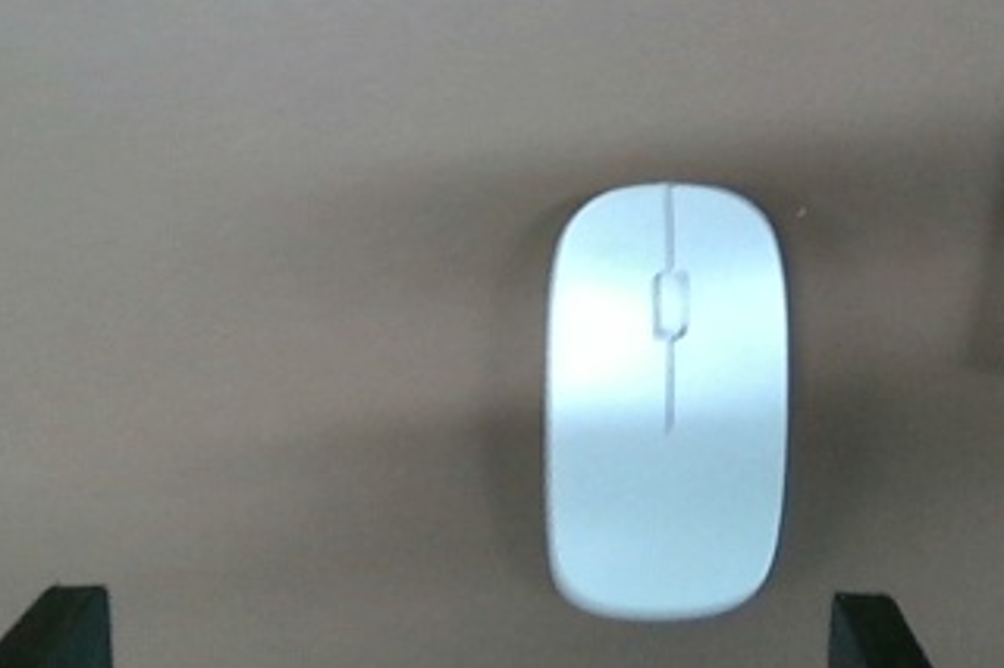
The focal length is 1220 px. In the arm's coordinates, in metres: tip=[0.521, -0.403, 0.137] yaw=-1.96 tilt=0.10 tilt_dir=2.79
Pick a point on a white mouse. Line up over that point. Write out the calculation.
White mouse: pixel (669, 402)
Where the gripper would land: (506, 295)
Error right in the picture ≈ 0.039 m
Error up in the picture ≈ -0.022 m
Picture right, in the arm's axes = (cos(yaw), sin(yaw)) = (cos(-1.96), sin(-1.96)) = (-0.379, -0.925)
Picture up, in the arm's axes = (-sin(yaw), cos(yaw)) = (0.925, -0.379)
Move = error right × picture right + error up × picture up = 0.039 × (-0.379, -0.925) + (-0.022) × (0.925, -0.379) = (-0.035, -0.028) m
Target = tip + move = (0.521, -0.403) + (-0.035, -0.028) = (0.486, -0.431) m
Distance to move = √((-0.035)² + (-0.028)²) = 0.045 m
Already lined up (within 0.02 m)? 0.045 ≥ 0.02, so no
